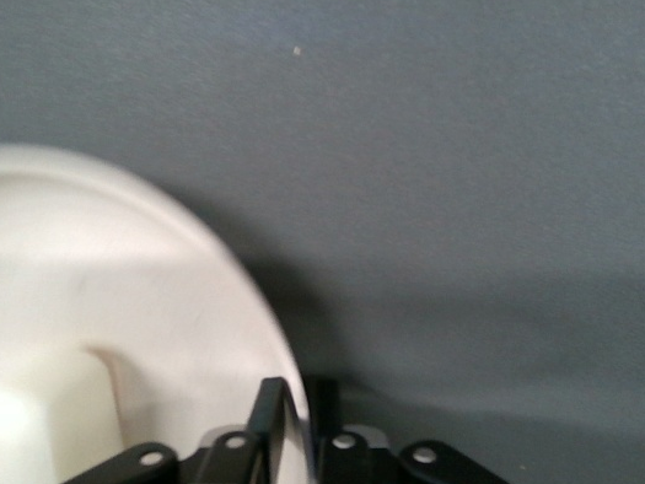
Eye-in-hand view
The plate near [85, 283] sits 6.7 inches from the camera.
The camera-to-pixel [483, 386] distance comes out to 6.2 inches.
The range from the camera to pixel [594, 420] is 6.0 inches.
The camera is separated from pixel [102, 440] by 6.4 inches.
